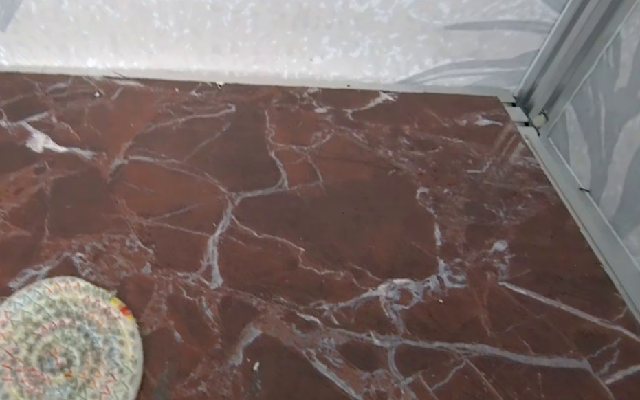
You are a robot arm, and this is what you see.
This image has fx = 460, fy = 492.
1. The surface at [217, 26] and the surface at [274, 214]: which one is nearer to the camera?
The surface at [274, 214]
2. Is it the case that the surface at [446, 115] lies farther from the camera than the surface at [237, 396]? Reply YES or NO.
YES
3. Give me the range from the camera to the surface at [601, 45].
52.2 centimetres
